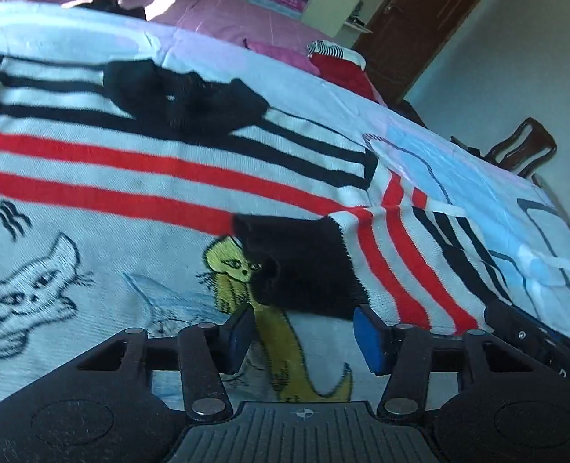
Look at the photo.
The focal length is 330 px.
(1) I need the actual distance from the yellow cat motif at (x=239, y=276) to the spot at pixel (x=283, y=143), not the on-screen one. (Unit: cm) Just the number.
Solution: 14.2
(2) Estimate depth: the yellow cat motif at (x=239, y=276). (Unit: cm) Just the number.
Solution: 17.5
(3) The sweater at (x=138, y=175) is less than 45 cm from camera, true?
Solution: Yes
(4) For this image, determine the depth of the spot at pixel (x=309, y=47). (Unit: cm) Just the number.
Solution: 129.6
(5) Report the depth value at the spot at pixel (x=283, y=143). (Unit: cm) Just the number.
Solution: 27.4
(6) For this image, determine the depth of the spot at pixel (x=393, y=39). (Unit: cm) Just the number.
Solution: 267.2
